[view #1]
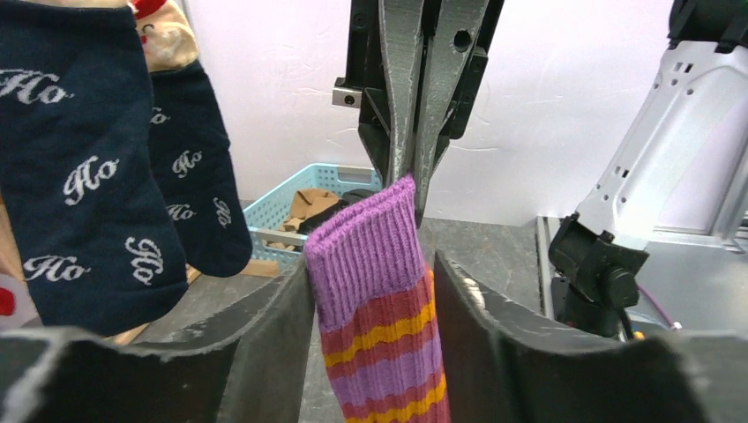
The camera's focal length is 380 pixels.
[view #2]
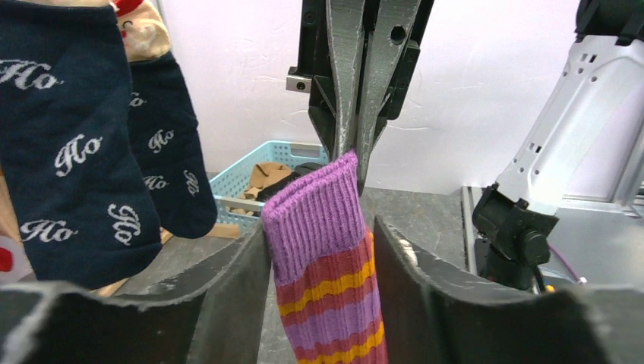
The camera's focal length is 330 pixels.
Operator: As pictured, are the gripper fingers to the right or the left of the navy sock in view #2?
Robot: right
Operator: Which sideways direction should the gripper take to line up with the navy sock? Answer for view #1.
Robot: left
